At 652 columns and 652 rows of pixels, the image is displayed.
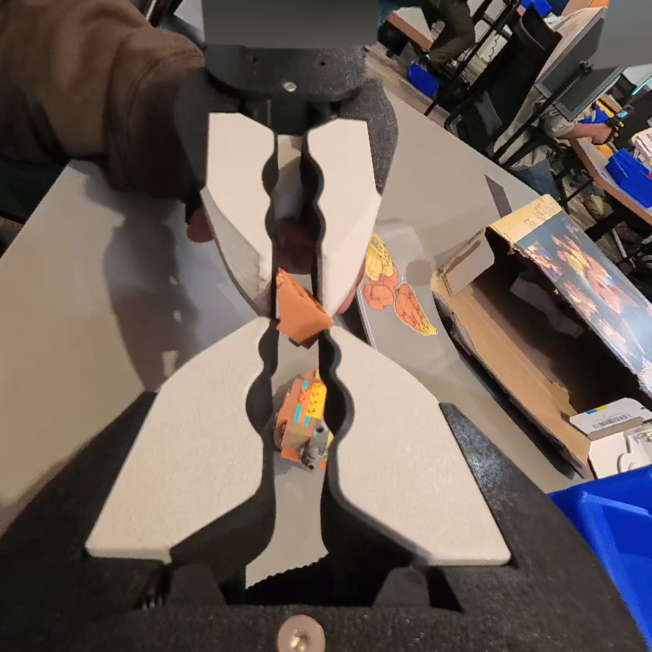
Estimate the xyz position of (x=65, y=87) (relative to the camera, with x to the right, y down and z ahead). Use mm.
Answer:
(-184, -163, 289)

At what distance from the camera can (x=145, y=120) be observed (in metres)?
0.289

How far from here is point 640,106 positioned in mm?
3180

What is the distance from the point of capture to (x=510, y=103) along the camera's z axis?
219.6 centimetres

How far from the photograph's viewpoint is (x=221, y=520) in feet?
0.211

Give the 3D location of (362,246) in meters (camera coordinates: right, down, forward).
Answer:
(0.013, -0.028, 0.158)

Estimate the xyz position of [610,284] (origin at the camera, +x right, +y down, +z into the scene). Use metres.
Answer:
(0.374, -0.048, 0.581)

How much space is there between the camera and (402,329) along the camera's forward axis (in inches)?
15.29

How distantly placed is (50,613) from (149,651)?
0.017 metres

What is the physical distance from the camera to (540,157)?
247.1 cm

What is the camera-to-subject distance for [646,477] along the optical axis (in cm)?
17.9

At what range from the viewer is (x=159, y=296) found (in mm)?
281

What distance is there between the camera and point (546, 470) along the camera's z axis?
40.9cm

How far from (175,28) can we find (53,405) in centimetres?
47.8
